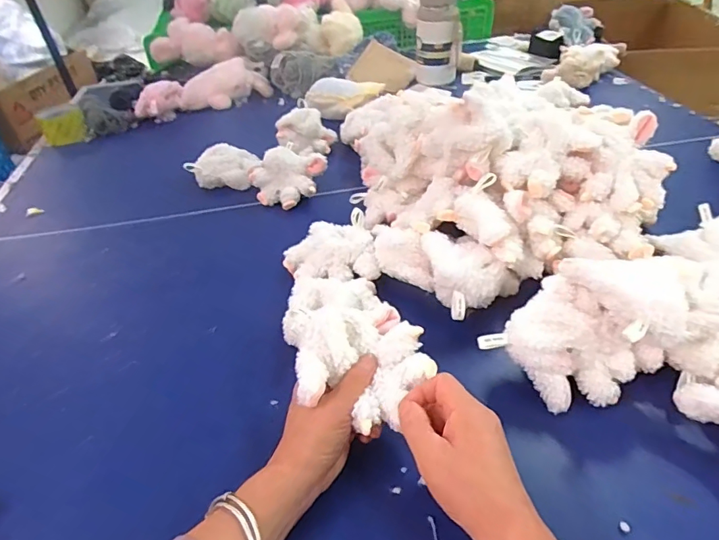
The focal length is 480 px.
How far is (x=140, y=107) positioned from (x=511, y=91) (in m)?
0.807

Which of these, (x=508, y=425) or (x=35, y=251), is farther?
(x=35, y=251)

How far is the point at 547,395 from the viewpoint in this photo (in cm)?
45.8

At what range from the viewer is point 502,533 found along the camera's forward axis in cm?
31.6

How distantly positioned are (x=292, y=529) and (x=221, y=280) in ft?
1.184

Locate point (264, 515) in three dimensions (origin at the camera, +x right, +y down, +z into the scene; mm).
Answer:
(-72, 186, 362)

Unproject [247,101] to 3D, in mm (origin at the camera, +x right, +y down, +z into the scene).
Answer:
(-267, -404, 1143)

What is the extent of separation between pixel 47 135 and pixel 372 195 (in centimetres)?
76.0

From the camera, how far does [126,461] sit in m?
0.486

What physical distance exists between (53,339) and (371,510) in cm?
43.9

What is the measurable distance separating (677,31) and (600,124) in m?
1.621

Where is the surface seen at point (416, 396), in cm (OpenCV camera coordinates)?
(4.7, 10.5, 39.6)

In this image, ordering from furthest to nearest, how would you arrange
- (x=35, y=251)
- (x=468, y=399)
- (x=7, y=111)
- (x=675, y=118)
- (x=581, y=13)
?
1. (x=7, y=111)
2. (x=581, y=13)
3. (x=675, y=118)
4. (x=35, y=251)
5. (x=468, y=399)

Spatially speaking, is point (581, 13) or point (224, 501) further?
point (581, 13)

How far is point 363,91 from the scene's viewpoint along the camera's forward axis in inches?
40.15

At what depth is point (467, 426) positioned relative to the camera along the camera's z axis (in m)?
0.348

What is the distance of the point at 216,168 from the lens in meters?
0.822

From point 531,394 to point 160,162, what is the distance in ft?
2.648

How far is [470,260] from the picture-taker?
1.753 ft

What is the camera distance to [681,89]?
4.359 ft

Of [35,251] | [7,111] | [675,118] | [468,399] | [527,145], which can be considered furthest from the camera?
[7,111]

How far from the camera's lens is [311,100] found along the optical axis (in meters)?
1.006

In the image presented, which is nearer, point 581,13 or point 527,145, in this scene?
point 527,145
